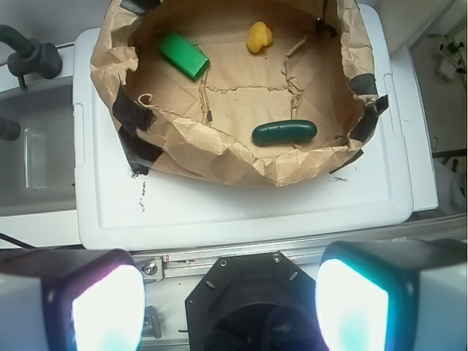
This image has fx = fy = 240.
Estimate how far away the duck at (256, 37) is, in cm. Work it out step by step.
Actual span ≈ 3.1 cm
Edges: (247, 43), (269, 29)
Apparent span = sqrt((269 - 247)^2 + (43 - 29)^2) = 26 px
Distance from the camera = focal length * actual span / apparent span = 240 * 3.1 / 26 = 28.6 cm
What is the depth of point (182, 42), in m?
0.290
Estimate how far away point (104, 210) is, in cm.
29.0
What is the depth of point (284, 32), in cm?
30.3
